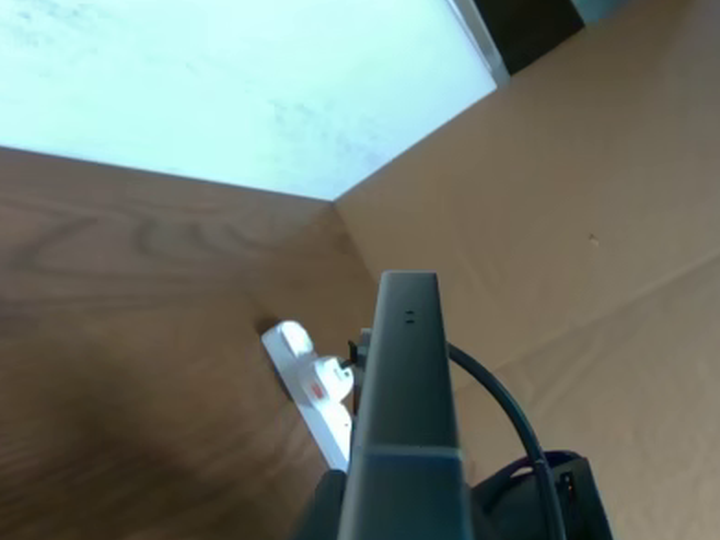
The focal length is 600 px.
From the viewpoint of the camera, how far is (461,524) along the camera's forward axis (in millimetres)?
71

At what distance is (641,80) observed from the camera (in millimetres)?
888

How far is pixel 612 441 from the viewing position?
0.944 m

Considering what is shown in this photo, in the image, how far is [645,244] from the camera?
901mm

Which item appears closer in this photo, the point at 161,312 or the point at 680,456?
the point at 161,312

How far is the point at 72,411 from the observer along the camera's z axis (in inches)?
16.76

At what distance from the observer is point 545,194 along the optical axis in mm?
961

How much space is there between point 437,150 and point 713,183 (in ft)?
1.427

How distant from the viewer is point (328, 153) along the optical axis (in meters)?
0.898

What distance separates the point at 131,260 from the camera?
0.566 meters

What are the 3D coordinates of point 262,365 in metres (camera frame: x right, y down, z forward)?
(-0.104, 0.104, 0.652)

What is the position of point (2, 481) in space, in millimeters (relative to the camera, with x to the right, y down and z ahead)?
(-211, 126, 361)

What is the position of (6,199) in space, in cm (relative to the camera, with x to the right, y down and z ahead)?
(-27.2, -5.4, 48.0)

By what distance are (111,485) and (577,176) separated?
792mm

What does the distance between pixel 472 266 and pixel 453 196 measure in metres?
0.124

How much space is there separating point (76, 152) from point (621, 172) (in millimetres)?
749

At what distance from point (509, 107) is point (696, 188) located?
0.316 m

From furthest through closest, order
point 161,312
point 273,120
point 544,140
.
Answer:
point 544,140
point 273,120
point 161,312

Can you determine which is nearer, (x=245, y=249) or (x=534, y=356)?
(x=245, y=249)

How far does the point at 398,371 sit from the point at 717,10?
3.199 feet

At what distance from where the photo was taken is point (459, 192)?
1023 millimetres

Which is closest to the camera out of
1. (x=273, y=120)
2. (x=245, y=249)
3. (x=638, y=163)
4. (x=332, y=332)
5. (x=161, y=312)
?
(x=161, y=312)
